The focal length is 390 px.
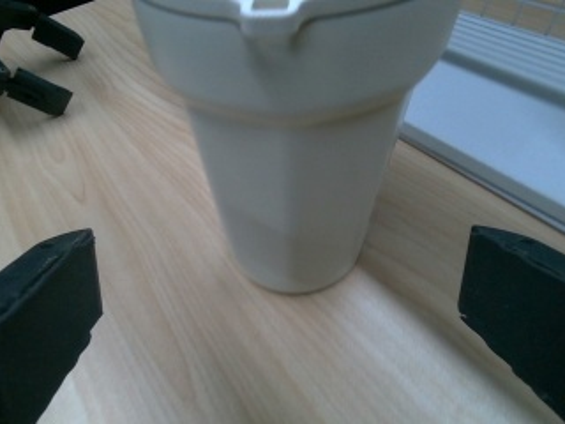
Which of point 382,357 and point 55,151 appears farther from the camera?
point 55,151

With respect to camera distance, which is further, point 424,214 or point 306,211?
point 424,214

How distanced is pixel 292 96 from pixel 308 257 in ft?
0.28

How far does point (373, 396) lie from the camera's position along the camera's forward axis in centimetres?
15.9

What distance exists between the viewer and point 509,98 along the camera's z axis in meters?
0.26

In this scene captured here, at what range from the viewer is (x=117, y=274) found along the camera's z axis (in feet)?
0.65

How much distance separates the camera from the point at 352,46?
86 mm

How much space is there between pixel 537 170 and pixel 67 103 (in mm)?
316

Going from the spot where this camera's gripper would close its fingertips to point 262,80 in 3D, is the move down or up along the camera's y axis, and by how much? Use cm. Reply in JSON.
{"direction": "up", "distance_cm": 3.7}

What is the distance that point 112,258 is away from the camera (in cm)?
20.3

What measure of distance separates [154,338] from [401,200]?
0.500 feet

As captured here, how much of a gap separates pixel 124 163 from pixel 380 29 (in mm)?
212

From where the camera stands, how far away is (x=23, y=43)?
0.38 metres

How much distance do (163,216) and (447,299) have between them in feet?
0.51

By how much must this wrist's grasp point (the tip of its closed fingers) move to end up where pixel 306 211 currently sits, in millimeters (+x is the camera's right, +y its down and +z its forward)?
(10, -7, 24)

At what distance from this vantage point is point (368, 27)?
8.3 centimetres

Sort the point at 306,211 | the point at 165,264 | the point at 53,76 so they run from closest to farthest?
1. the point at 306,211
2. the point at 165,264
3. the point at 53,76

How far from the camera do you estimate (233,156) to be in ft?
0.39

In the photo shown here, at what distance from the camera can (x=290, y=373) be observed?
165 mm

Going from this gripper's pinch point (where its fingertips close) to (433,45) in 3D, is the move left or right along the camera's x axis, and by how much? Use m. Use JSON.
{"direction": "right", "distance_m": 0.039}

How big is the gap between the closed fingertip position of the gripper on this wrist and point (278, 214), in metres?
0.03

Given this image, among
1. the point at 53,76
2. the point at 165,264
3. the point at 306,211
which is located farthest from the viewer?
the point at 53,76

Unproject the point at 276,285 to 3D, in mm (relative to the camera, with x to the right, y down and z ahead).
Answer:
(-3, 35, 183)

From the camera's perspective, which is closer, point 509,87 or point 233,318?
point 233,318

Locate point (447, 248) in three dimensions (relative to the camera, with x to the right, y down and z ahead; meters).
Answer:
(0.084, 0.019, 0.205)

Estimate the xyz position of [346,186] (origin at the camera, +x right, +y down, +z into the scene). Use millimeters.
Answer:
(21, -9, 132)

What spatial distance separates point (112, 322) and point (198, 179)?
3.98 inches
